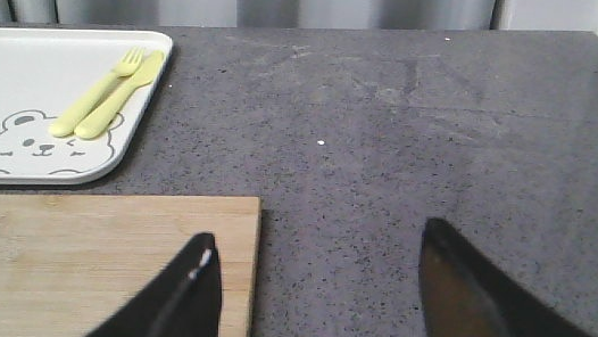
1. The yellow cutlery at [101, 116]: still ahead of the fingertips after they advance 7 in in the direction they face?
yes
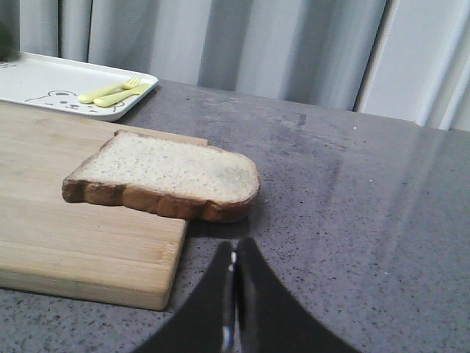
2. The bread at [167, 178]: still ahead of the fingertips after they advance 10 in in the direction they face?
no
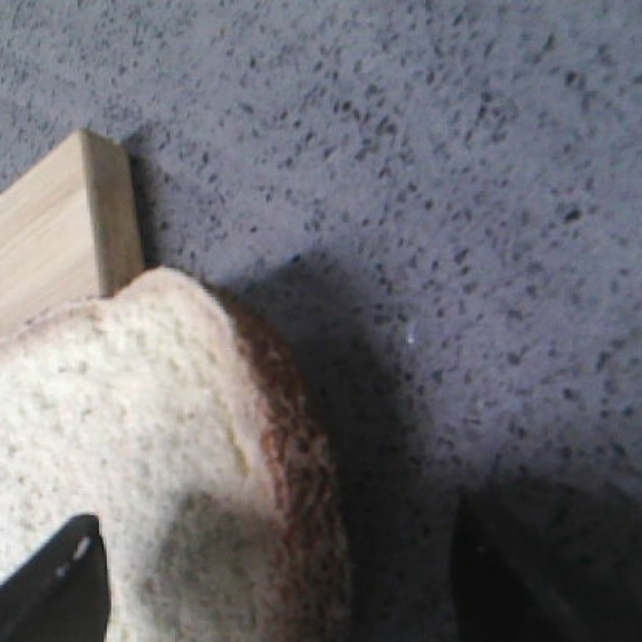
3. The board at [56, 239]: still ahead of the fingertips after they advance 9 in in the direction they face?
no
